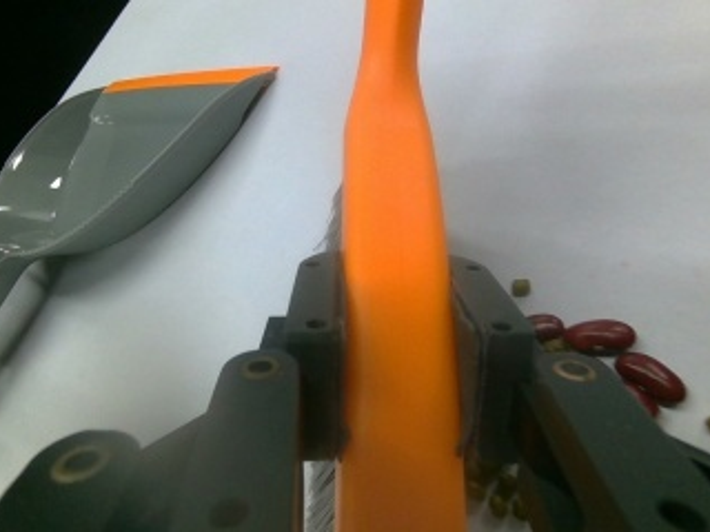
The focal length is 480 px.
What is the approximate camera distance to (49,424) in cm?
21.7

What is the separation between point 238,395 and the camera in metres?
0.064

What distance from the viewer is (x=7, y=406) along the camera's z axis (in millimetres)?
239

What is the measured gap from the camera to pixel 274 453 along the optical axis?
5.3 cm

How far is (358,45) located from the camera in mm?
232

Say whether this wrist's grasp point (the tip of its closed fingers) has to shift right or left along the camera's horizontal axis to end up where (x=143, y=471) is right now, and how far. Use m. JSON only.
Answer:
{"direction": "left", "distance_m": 0.033}

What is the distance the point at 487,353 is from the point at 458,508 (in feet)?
0.084

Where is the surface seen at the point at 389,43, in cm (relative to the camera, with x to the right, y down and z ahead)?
(0.7, -4.7, 10.1)

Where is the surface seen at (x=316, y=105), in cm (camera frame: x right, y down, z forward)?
(-1.8, -7.6, 22.7)

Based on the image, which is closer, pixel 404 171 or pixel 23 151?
pixel 404 171

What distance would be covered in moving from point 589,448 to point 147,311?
0.205 meters

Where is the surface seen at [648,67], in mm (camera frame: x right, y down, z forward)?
(91, -62, 150)

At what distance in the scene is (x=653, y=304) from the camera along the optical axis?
120 mm

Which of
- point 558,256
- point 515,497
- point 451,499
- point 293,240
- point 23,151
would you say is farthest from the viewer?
point 23,151

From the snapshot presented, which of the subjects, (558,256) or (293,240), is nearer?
(558,256)

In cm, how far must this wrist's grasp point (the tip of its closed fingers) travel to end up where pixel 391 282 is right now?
2.6

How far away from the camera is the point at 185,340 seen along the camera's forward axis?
19.8 cm

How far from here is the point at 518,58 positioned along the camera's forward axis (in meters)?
0.178

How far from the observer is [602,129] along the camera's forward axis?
0.149 m

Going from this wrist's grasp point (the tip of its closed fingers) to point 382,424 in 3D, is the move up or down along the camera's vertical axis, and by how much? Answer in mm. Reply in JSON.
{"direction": "down", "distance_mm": 19}

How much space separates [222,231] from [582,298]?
0.152 meters

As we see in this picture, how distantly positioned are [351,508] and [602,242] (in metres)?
0.100

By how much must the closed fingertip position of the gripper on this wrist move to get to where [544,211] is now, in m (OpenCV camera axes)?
(0.050, -0.023, 0.033)

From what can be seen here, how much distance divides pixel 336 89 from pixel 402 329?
16.9 centimetres

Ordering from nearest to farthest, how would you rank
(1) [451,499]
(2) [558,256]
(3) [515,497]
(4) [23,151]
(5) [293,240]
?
(1) [451,499], (3) [515,497], (2) [558,256], (5) [293,240], (4) [23,151]

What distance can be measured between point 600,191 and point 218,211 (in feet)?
0.528
